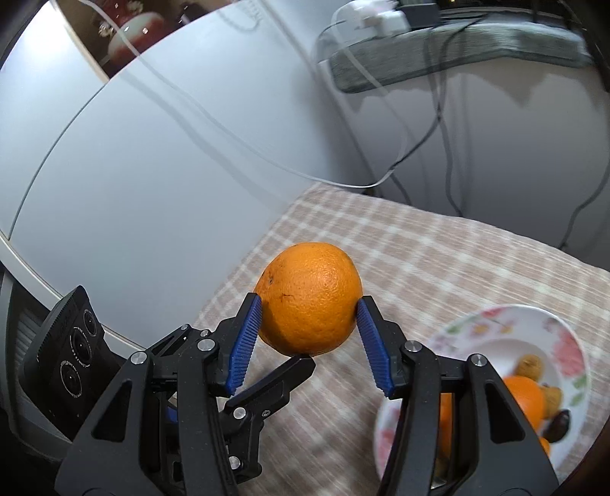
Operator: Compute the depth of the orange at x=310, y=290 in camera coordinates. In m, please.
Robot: I'd estimate 0.105 meters.
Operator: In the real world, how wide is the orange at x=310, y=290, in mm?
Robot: Somewhere near 51 millimeters.
